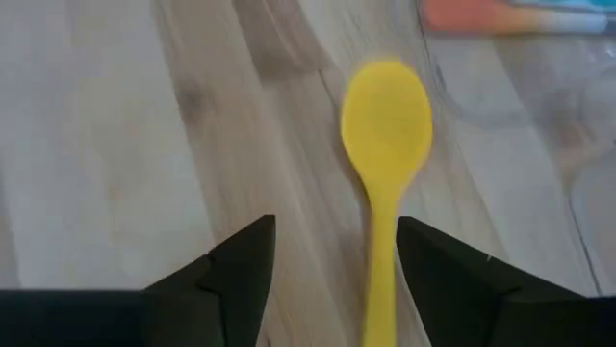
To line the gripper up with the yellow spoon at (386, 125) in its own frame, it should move 2.5 centimeters right and 2.6 centimeters up.
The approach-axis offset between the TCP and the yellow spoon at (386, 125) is 4.5 centimeters.
